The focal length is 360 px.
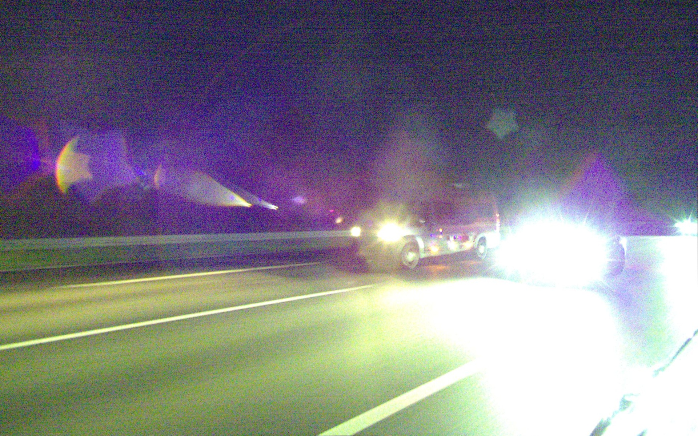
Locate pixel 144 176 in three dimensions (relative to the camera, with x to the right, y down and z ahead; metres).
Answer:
(-9.22, -1.67, 16.63)

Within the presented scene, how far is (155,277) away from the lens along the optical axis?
353 inches

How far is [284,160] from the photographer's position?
22010 mm

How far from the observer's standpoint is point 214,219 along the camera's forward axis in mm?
19179

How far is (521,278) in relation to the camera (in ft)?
28.7

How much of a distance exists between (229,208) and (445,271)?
14062 millimetres

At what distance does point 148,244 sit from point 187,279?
6.11 m

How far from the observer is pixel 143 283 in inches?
320

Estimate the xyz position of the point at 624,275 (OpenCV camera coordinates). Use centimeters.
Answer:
(723, 154, 931)

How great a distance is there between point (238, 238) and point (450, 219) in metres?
8.80

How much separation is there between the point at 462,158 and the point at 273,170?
1581cm

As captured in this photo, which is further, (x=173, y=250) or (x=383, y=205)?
(x=173, y=250)

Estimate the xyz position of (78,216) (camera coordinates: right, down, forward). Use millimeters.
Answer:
(-10839, 84, 14727)

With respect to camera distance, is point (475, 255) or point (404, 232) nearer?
point (404, 232)

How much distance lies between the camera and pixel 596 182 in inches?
2086

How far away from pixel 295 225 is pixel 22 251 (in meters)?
11.6

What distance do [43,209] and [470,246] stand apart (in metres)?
16.2

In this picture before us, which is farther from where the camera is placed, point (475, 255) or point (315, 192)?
point (315, 192)

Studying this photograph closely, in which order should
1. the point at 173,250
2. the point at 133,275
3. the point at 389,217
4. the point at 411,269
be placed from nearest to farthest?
1. the point at 133,275
2. the point at 411,269
3. the point at 389,217
4. the point at 173,250

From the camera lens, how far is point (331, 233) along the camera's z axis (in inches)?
733

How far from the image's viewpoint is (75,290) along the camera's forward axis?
728cm

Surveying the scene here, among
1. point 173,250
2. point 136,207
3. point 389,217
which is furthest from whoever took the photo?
point 136,207

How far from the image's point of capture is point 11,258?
10.8 metres
